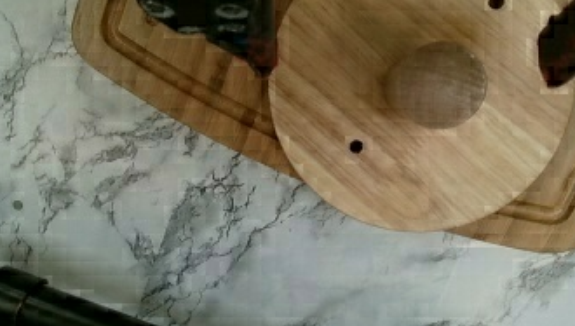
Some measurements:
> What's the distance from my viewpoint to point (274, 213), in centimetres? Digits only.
31.1
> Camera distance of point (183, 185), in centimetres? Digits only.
31.4
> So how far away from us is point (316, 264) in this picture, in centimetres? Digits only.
31.4
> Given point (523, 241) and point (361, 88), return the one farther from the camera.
point (523, 241)
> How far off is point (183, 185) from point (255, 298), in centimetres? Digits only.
8.0
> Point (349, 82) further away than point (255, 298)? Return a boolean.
False
